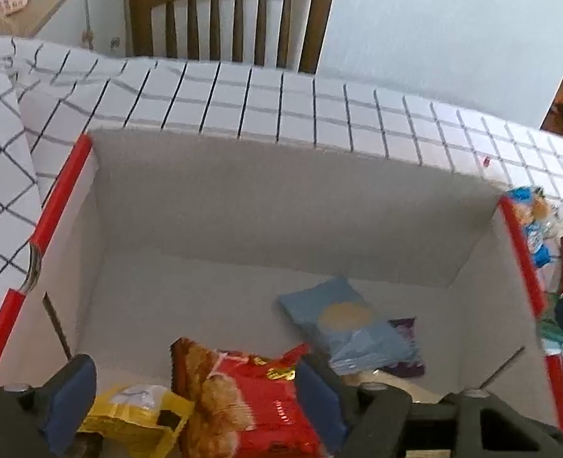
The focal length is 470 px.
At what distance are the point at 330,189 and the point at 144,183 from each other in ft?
0.392

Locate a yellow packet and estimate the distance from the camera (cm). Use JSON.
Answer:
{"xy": [139, 417], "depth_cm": 21.3}

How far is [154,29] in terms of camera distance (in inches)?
32.48

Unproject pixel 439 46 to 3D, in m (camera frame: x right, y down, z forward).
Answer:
(0.446, -0.492, 1.161)

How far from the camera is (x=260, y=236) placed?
32.7 centimetres

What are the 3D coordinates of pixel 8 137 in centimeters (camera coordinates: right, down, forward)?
(-24.4, -8.7, 36.9)

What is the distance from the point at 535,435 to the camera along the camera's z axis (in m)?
0.075

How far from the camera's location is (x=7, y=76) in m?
0.410

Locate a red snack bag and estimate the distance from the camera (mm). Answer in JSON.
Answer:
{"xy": [252, 417], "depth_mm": 208}

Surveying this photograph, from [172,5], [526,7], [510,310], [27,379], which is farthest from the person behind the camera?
[526,7]

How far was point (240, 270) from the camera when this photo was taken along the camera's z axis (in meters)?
0.341

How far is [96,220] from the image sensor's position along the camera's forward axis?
0.297 metres

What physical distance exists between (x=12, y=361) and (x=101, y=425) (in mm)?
63

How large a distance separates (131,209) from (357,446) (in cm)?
26.4

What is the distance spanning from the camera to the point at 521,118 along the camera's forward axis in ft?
4.354

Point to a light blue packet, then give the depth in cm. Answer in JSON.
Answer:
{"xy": [352, 329], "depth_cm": 29.4}

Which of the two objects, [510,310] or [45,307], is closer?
[45,307]

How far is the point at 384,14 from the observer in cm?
110.0

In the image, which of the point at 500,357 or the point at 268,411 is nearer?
the point at 268,411

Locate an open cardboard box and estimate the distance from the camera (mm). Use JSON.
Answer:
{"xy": [283, 198], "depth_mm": 305}

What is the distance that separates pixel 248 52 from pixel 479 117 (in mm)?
598
